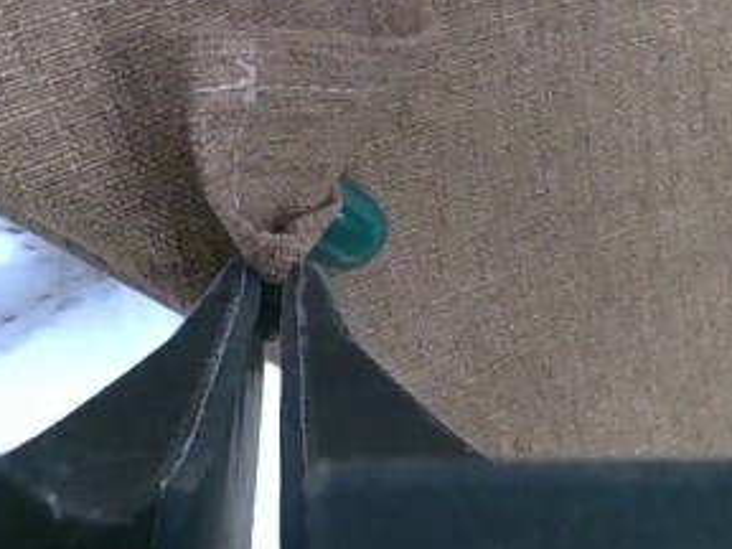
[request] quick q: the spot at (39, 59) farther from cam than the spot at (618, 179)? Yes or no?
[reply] no
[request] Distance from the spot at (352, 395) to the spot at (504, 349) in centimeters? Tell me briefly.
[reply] roughly 11.1 cm
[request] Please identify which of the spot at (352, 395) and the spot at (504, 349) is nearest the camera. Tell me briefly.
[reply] The spot at (352, 395) is closer to the camera.
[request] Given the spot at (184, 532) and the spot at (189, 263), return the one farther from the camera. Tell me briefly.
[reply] The spot at (189, 263) is more distant.
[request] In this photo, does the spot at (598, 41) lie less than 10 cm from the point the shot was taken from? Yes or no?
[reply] no
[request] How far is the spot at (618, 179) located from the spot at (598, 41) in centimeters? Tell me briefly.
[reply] Best guess: 2.9 cm.
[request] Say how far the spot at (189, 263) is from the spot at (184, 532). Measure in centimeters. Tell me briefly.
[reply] My estimate is 9.3 cm.
